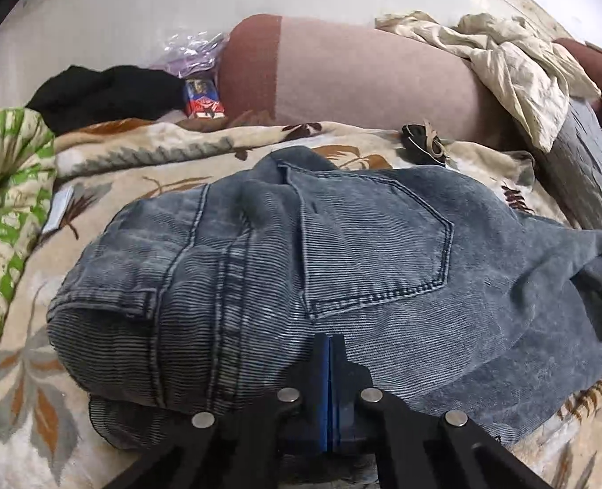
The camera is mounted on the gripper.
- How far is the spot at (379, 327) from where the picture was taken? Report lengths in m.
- The depth is 0.12 m.
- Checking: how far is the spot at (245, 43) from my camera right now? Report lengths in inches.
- 14 in.
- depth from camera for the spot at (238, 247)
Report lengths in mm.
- That's 113 mm.
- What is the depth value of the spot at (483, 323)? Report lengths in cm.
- About 14 cm from the camera.
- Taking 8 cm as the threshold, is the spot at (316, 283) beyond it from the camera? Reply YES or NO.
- YES
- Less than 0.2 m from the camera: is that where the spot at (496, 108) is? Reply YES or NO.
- NO
